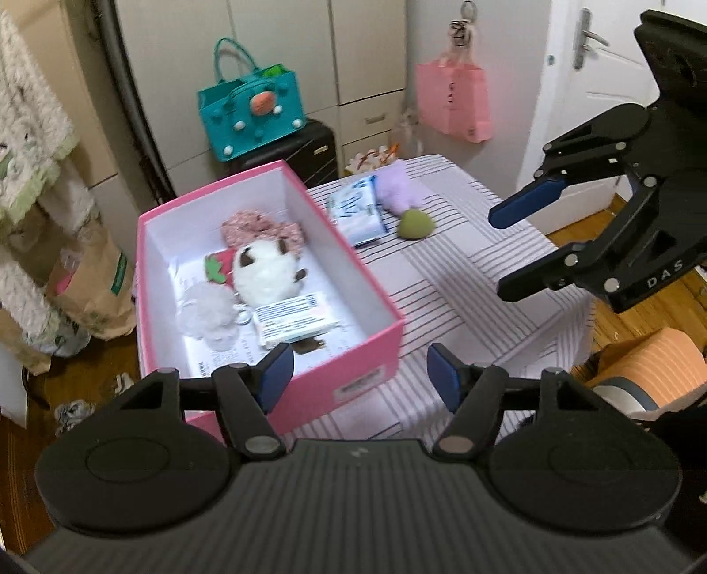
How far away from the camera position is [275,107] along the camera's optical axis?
0.83 meters

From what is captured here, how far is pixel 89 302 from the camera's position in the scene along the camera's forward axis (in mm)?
756

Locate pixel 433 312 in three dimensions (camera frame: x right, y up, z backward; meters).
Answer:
(0.087, -0.044, -0.365)

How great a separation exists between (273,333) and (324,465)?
0.28 meters

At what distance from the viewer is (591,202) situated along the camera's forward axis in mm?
1323

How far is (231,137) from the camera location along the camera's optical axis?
82.0 centimetres

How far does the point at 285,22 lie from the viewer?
81.2 centimetres

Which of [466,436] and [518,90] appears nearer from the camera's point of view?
[466,436]

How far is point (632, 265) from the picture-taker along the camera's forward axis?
9.9 centimetres

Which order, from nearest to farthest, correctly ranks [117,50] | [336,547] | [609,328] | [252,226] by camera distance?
[336,547]
[252,226]
[117,50]
[609,328]

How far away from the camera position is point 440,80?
38.45 inches

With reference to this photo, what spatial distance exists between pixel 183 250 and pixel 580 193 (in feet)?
5.01

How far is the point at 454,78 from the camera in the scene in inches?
36.66

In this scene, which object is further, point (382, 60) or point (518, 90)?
point (382, 60)

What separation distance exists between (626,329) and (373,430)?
1290mm

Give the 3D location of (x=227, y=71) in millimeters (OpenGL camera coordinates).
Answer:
(-397, 626, -824)

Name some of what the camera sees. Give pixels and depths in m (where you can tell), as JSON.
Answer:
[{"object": "white mesh puff", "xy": [208, 314]}, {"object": "purple fluffy toy", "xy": [398, 188], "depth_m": 0.471}, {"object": "white plush", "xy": [265, 274], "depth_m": 0.331}, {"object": "blue-white tissue pack", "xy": [358, 212], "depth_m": 0.436}, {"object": "striped table", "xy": [464, 309], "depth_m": 0.365}, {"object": "teal bag", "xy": [252, 115], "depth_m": 0.810}]

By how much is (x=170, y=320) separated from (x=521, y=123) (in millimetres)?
1026
